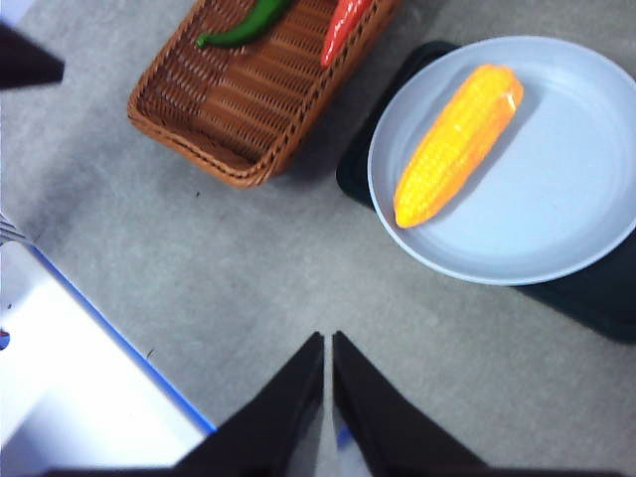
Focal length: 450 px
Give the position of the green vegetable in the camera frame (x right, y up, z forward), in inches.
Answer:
(-2.7, 8.2, 17.7)
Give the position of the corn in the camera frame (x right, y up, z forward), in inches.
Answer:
(3.9, 2.9, 12.6)
